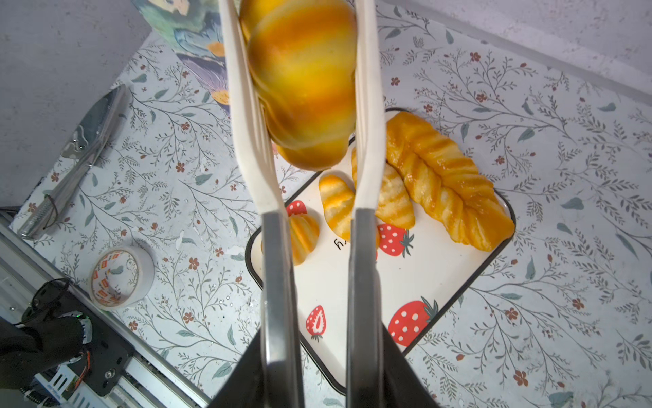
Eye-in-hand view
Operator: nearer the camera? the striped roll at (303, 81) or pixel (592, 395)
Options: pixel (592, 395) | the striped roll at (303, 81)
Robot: the striped roll at (303, 81)
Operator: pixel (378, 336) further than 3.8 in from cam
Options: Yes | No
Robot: No
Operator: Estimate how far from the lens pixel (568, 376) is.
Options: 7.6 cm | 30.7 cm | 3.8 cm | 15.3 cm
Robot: 30.7 cm
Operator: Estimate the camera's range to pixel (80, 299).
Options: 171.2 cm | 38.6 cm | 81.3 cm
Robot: 38.6 cm
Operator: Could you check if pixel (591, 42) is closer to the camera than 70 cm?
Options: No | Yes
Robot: Yes
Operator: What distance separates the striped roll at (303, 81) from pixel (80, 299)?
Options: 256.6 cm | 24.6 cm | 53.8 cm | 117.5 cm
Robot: 53.8 cm
